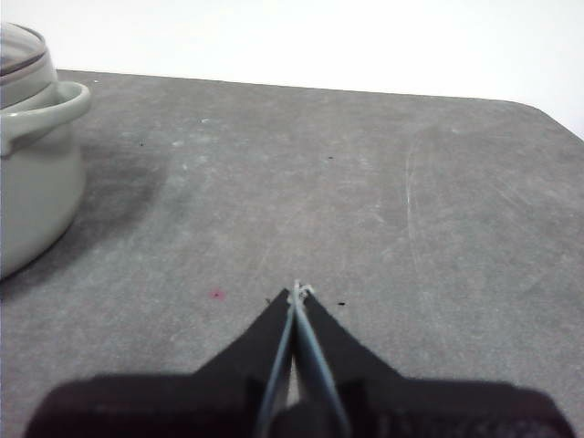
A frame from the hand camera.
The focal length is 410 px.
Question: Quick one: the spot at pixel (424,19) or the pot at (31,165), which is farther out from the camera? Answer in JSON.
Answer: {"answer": "spot at pixel (424,19)"}

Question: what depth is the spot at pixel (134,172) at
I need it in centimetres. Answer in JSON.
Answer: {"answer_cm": 43.3}

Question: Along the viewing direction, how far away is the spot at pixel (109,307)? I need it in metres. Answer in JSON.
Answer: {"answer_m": 0.278}

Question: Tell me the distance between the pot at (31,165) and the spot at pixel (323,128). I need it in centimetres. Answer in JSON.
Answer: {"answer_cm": 38.4}

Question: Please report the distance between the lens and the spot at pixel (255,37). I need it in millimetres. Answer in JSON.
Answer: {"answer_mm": 678}

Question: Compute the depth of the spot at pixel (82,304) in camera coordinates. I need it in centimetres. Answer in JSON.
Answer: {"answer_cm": 27.8}

